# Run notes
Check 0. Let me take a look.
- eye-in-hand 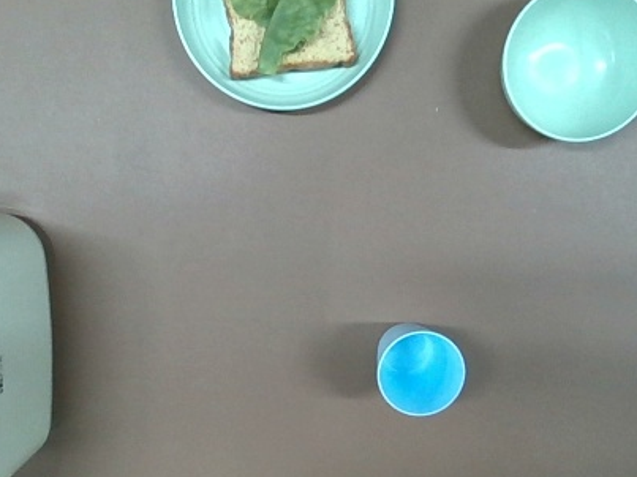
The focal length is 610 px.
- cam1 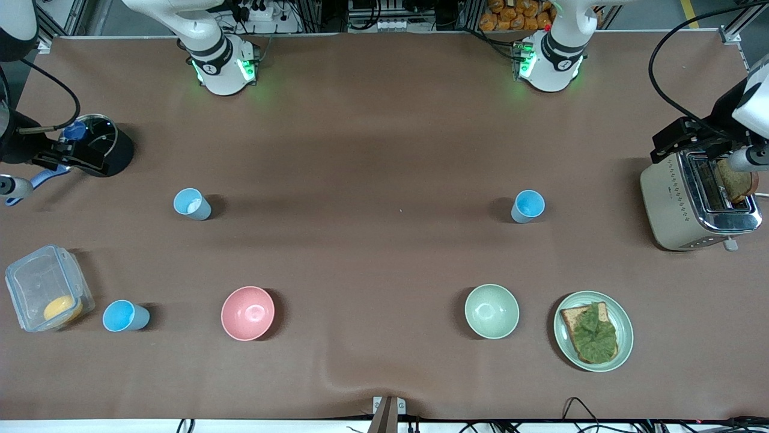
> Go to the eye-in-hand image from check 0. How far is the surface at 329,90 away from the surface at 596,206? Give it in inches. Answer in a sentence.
Going straight from the surface at 329,90 to the surface at 596,206 covers 11.1 inches.
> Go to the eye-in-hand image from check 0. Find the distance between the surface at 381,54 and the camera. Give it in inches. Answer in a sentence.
The distance between the lens and the surface at 381,54 is 23.4 inches.
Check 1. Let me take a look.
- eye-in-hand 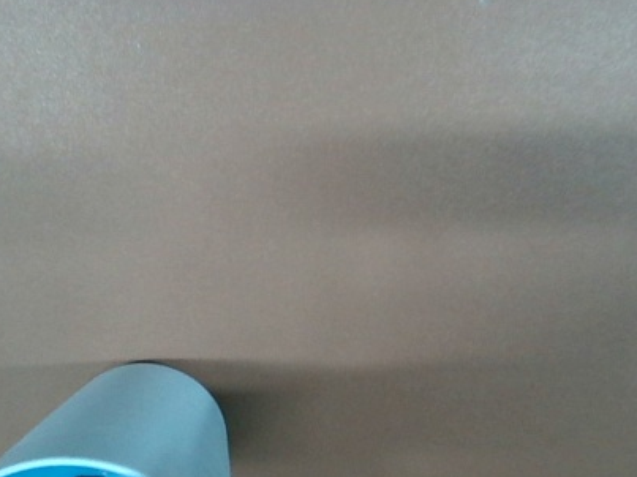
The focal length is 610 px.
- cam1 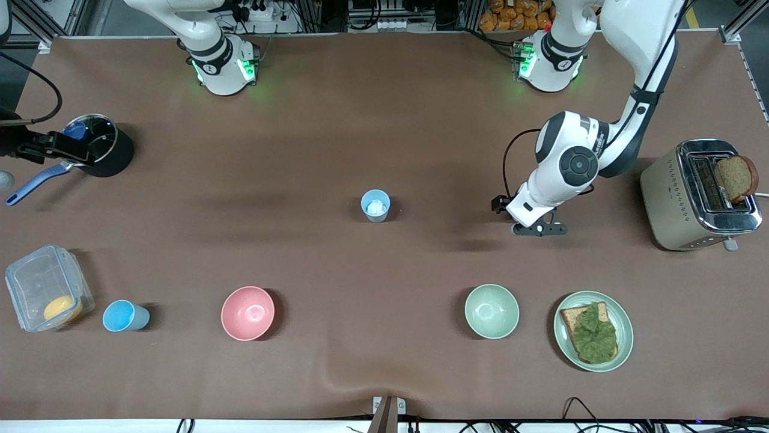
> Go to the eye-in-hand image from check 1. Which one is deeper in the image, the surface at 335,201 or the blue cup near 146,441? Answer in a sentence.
Comparing how far the blue cup near 146,441 and the surface at 335,201 are from the camera, the farther is the surface at 335,201.
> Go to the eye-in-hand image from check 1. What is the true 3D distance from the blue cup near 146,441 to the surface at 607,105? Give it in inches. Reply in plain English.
Straight-line distance, the blue cup near 146,441 to the surface at 607,105: 6.9 inches.
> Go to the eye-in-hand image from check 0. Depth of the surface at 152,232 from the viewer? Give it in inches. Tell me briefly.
The depth of the surface at 152,232 is 23.7 inches.
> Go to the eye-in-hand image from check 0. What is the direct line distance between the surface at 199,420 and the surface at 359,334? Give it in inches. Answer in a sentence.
The straight-line distance between the surface at 199,420 and the surface at 359,334 is 7.4 inches.
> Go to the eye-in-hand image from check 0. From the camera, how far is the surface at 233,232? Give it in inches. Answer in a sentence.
The z-distance from the camera to the surface at 233,232 is 23.7 inches.
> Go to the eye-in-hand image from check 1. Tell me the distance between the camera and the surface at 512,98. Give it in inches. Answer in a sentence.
The distance from the camera to the surface at 512,98 is 8.0 inches.
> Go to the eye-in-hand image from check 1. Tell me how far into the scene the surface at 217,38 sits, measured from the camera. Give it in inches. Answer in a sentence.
In camera coordinates, the surface at 217,38 has a depth of 7.7 inches.
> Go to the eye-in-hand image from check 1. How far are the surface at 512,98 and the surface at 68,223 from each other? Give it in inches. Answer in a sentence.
distance from the surface at 512,98 to the surface at 68,223 is roughly 6.0 inches
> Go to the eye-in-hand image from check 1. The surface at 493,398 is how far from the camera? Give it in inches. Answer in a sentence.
Seen from the camera, the surface at 493,398 lies at a depth of 8.8 inches.
